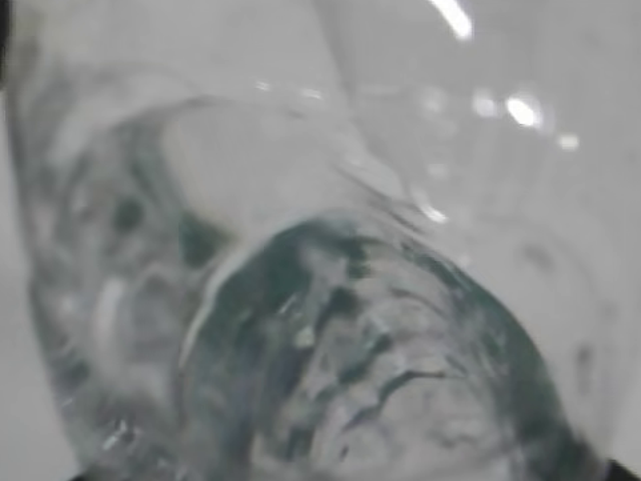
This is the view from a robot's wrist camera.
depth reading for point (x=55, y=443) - 25 cm
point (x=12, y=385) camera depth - 25 cm
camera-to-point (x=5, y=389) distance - 25 cm
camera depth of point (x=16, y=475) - 23 cm
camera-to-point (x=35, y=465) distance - 24 cm
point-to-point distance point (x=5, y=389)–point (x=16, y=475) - 3 cm
